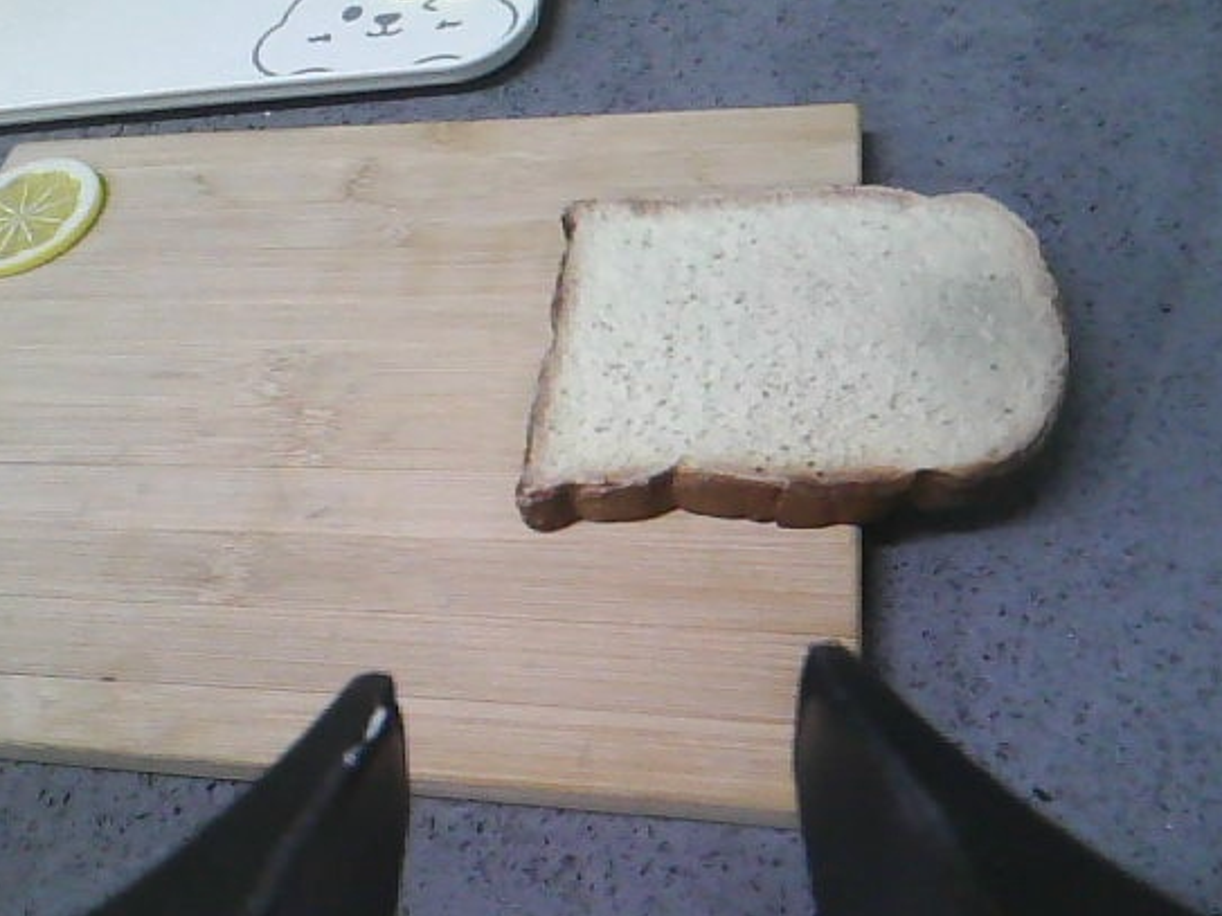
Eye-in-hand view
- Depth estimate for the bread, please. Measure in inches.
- About 11.4 in from the camera.
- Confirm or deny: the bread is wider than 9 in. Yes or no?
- no
